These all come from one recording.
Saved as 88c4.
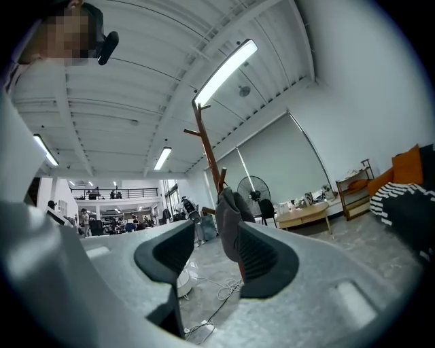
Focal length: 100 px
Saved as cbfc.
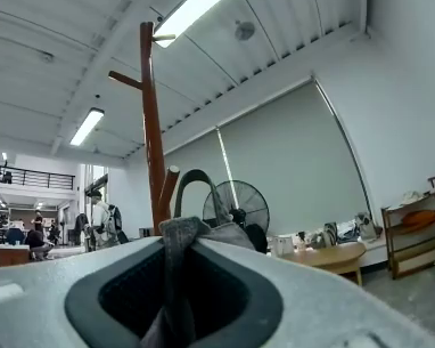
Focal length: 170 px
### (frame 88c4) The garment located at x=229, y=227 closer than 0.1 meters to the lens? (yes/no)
No

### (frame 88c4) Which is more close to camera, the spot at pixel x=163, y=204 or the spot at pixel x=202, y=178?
The spot at pixel x=202, y=178

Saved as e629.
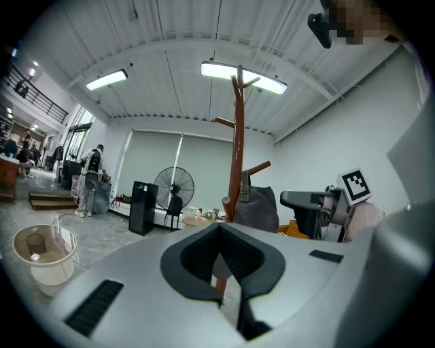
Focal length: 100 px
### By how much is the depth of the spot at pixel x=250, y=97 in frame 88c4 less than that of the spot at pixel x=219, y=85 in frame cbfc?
0.58 meters

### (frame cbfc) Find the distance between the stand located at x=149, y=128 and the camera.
0.31 meters

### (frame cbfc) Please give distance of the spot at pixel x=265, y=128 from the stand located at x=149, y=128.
2.57 meters

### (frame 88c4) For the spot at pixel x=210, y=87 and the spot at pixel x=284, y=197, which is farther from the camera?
The spot at pixel x=284, y=197

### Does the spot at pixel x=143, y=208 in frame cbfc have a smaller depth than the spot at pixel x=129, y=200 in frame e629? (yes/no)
No

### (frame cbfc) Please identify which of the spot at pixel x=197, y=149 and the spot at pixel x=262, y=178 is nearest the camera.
The spot at pixel x=262, y=178

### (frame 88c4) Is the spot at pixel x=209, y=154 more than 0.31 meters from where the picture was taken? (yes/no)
Yes

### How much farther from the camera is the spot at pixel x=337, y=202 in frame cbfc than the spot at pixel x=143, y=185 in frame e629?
0.39 meters

